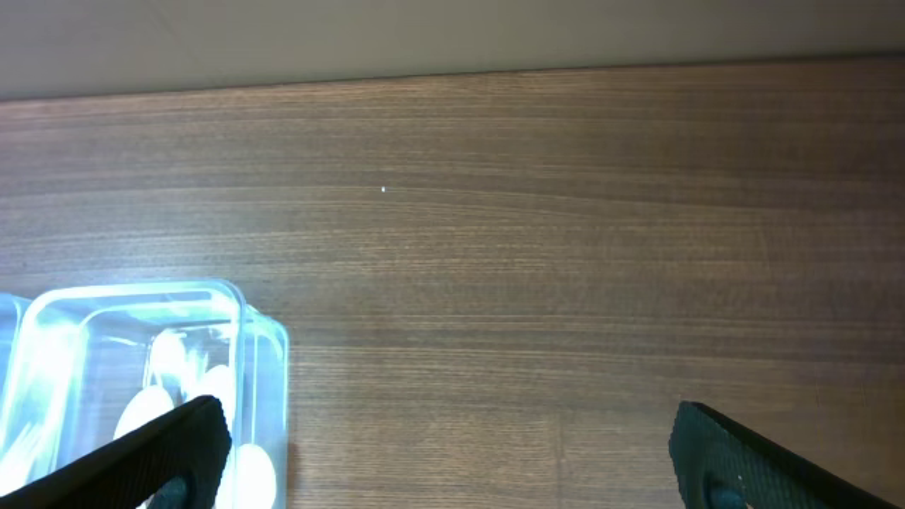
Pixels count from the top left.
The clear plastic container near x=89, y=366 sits 0.349 m from the camera.
